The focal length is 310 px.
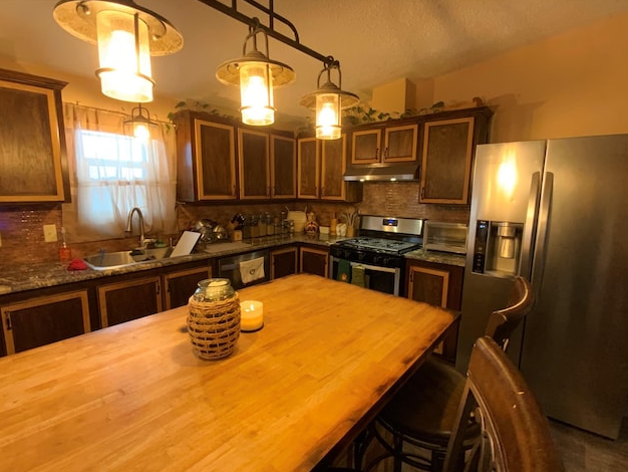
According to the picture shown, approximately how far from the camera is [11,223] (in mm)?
2170

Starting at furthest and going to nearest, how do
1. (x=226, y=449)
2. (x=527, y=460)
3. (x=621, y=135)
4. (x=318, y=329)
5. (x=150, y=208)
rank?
(x=150, y=208) > (x=621, y=135) > (x=318, y=329) > (x=226, y=449) > (x=527, y=460)

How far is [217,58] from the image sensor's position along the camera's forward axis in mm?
2390

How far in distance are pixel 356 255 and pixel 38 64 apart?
2924 millimetres

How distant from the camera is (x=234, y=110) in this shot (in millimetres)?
3533

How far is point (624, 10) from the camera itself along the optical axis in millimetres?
2040

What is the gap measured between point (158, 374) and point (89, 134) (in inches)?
95.2

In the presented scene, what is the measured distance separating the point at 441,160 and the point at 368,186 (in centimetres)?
97

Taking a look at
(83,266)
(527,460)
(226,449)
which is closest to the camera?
(527,460)

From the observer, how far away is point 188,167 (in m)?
2.91

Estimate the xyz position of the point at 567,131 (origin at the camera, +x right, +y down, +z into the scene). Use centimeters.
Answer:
(197, -81, 238)

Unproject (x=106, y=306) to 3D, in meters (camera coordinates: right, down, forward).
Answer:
(-1.44, 0.49, 2.12)

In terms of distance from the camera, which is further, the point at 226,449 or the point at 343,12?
the point at 343,12

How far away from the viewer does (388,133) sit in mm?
2997

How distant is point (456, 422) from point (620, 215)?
173 cm

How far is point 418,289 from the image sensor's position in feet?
8.66

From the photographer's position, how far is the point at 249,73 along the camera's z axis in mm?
1057

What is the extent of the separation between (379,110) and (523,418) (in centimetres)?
316

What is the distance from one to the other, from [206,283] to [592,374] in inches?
92.3

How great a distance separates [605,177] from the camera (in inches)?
68.4

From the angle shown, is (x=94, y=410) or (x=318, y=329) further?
(x=318, y=329)

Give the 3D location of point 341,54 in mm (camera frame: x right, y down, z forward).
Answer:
(221, -1454, 2449)

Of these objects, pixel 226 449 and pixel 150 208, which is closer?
pixel 226 449
